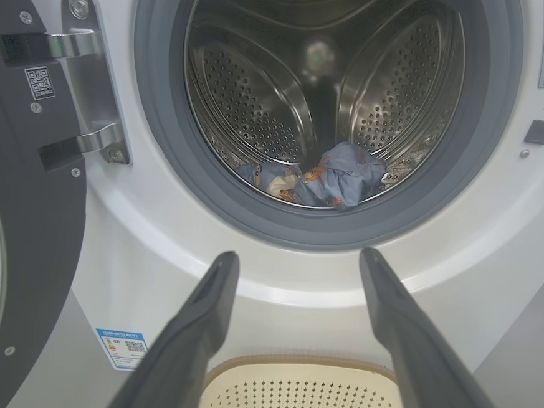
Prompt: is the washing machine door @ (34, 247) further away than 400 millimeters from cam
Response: No

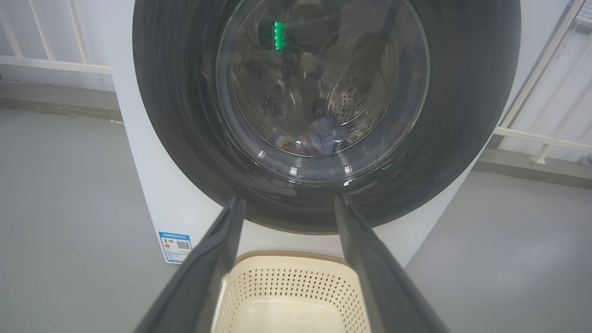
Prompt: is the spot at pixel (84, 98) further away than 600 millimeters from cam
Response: Yes

